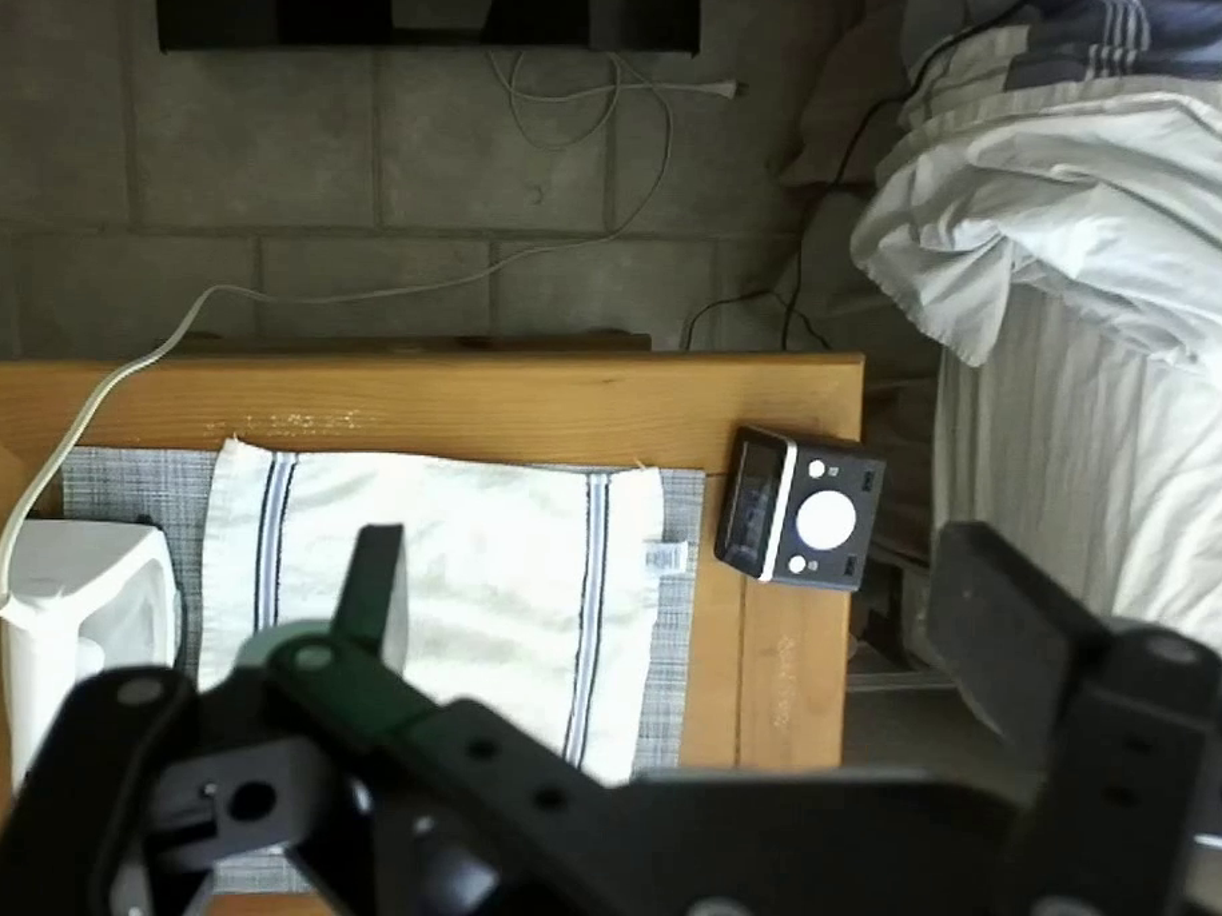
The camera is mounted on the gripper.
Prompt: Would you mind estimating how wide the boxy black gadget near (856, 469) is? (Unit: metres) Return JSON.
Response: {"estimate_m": 0.100}

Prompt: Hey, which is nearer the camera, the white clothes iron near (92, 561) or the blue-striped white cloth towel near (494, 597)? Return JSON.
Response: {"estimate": "white clothes iron"}

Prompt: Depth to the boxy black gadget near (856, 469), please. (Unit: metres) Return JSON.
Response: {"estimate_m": 0.643}

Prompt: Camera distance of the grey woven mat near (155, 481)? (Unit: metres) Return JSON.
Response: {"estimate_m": 0.668}

